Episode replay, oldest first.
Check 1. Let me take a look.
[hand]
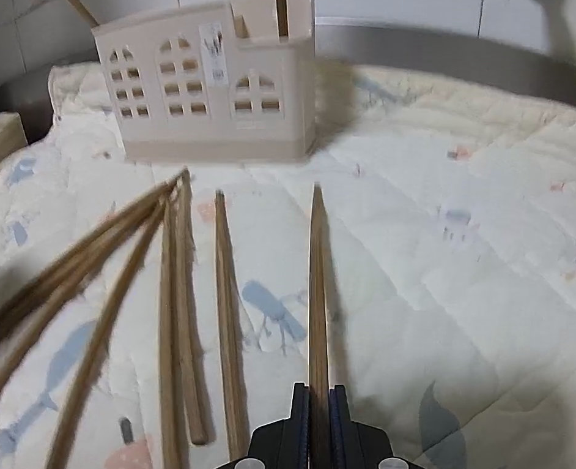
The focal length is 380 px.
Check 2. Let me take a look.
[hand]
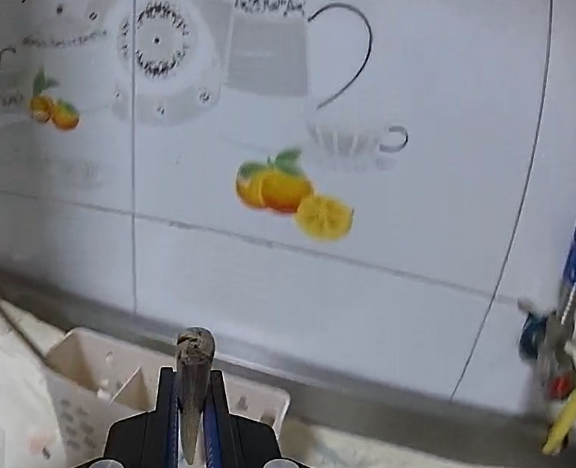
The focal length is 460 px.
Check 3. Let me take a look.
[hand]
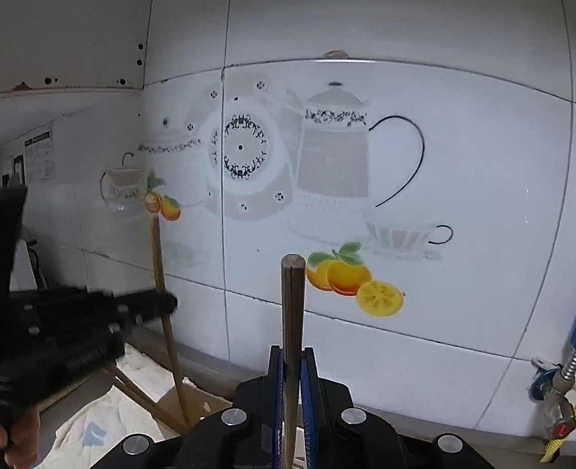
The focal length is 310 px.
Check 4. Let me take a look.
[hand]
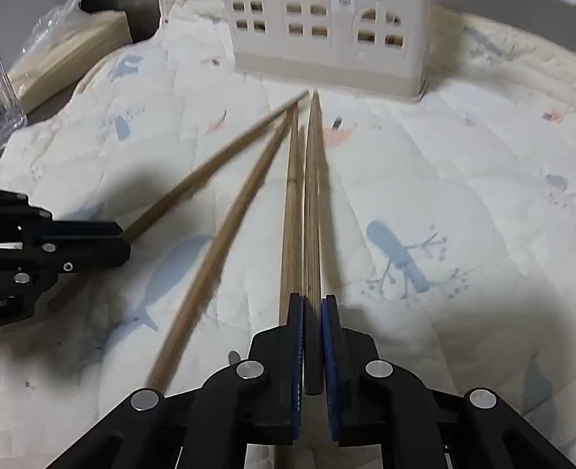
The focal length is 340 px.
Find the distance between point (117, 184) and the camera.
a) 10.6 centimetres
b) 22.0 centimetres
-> b
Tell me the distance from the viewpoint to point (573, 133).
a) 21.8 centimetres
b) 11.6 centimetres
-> a
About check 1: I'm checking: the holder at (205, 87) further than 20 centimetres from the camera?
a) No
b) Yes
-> b
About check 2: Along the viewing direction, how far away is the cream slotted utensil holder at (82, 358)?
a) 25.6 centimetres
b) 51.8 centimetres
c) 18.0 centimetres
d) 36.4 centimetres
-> d
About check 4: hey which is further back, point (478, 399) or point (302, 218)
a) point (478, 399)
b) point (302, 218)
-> b
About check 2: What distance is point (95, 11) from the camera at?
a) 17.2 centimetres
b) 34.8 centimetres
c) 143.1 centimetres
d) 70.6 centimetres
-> b
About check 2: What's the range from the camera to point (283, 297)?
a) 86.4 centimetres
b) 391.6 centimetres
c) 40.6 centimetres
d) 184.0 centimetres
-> c
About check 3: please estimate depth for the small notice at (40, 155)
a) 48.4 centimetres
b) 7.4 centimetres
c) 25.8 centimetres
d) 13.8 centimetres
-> a
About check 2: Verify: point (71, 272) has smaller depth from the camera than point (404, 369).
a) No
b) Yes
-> a
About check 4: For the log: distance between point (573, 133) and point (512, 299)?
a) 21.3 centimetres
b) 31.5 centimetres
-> a
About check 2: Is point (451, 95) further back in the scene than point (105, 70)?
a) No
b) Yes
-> a
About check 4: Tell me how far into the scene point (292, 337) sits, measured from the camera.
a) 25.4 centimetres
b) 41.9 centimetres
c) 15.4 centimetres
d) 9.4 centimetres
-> d
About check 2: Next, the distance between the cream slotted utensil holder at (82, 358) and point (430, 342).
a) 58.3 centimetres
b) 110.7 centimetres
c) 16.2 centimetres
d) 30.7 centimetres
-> d
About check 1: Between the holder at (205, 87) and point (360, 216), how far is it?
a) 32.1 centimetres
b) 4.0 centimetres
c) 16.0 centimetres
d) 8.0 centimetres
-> c
